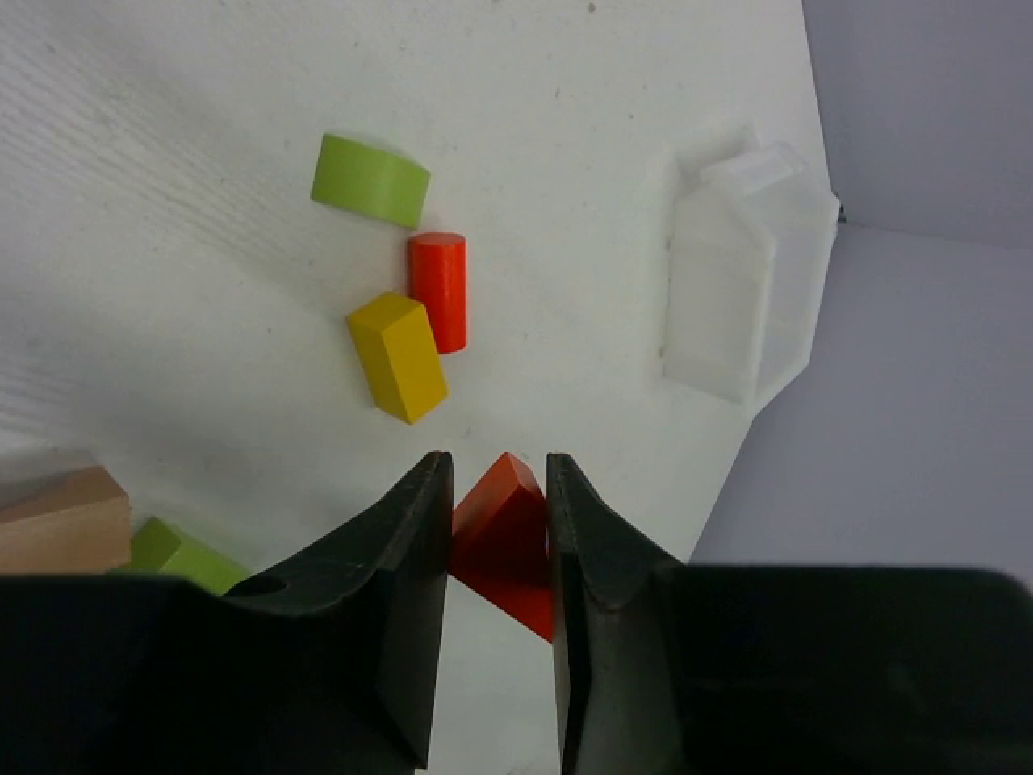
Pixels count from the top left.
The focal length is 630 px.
Input: Horizontally in the photo, is the path from the small red block located at (x=501, y=523) to the plain tan block located at (x=70, y=528) to the right or to the left?
a. right b. left
Output: b
Input: Toward the plain tan block located at (x=70, y=528): must the green block located at (x=360, y=178) shift left or right in the frame?
a. right b. left
Output: b
Input: Which way, closer to the camera or farther from it, must the plain tan block located at (x=70, y=528) be carried to arrive at the small red block located at (x=501, y=523)?
a. farther b. closer
Output: b
Input: The gripper's maximum opening is 0.07 metres. Is the yellow block located at (x=393, y=338) too wide to go between the fingers?
a. No b. Yes
Output: a
Input: If the robot picked up the yellow block located at (x=393, y=338), which horizontal direction would it need to carry it to reach the plain tan block located at (x=70, y=528)?
a. right b. left
Output: b
